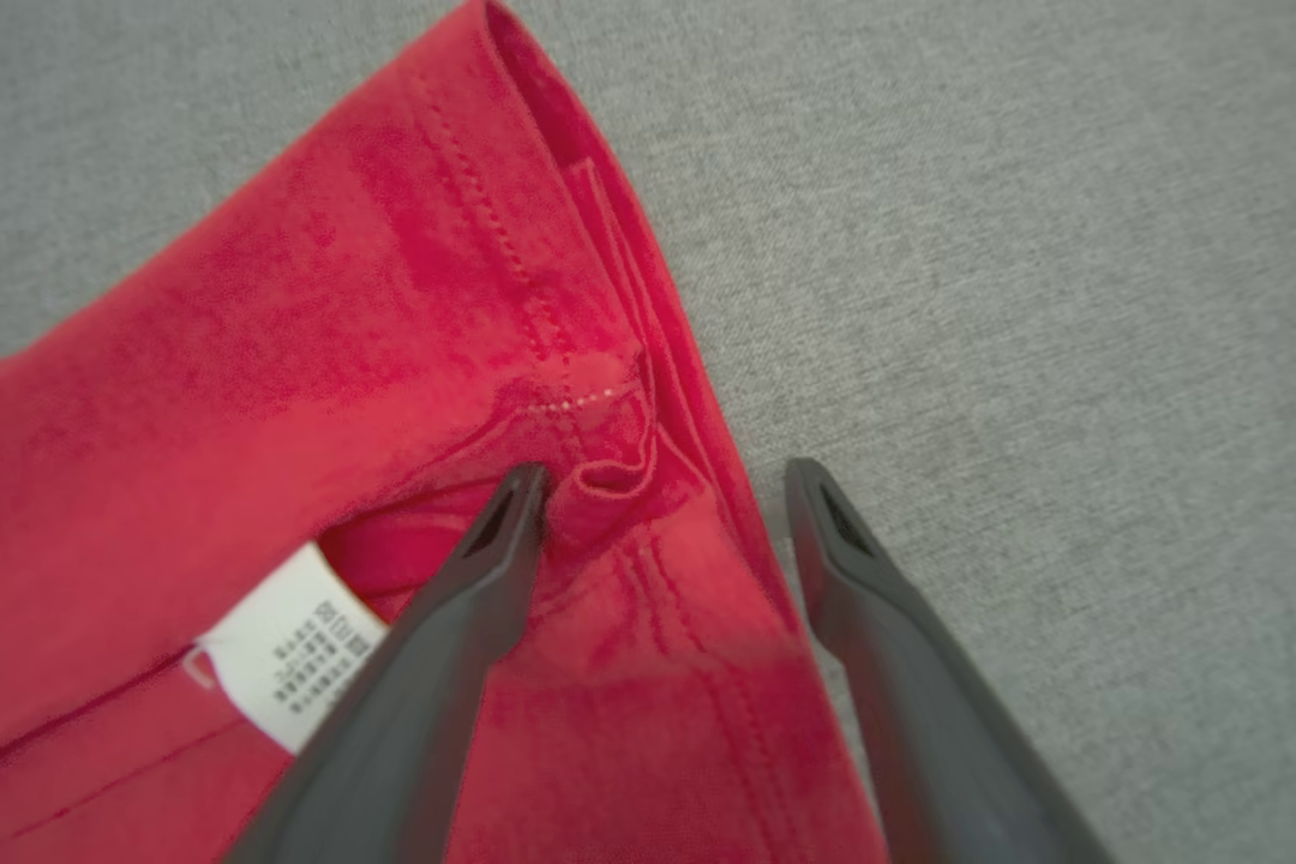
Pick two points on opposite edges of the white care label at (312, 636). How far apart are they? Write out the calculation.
Actual size ≈ 2.5 cm
Edge pixels: (237, 706), (355, 597)
Apparent size = √((355 - 237)² + (706 - 597)²) = 161 px
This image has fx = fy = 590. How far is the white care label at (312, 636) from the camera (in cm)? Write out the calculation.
Distance = focal length · actual size / apparent size = 590 · 2.5 / 161 = 9.2 cm
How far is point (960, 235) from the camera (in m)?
0.114
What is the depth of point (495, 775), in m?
0.097
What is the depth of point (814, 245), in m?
0.113
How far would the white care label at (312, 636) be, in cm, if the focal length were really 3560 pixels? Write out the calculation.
Distance = focal length · actual size / apparent size = 3560 · 2.5 / 161 = 55.3 cm
